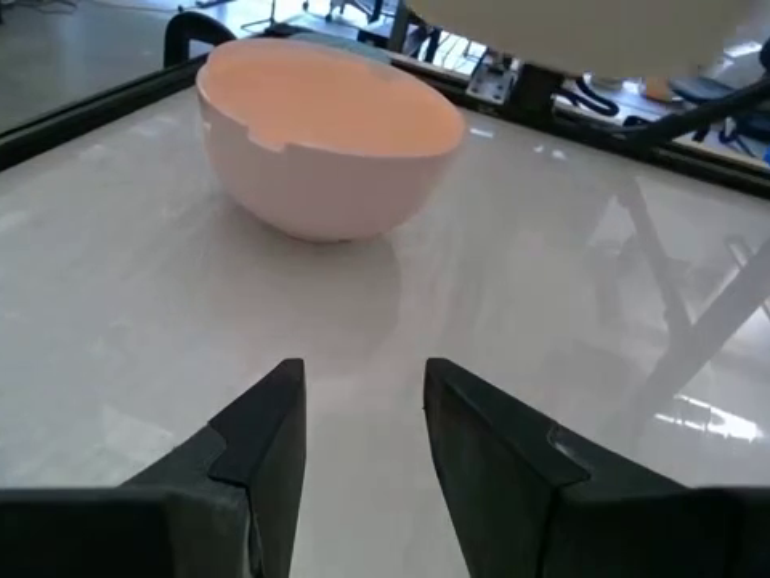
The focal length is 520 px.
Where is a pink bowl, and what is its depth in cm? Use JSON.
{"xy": [332, 130], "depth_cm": 41.9}
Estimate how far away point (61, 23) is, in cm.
266.6
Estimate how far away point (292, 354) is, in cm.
28.4
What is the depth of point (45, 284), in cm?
28.9
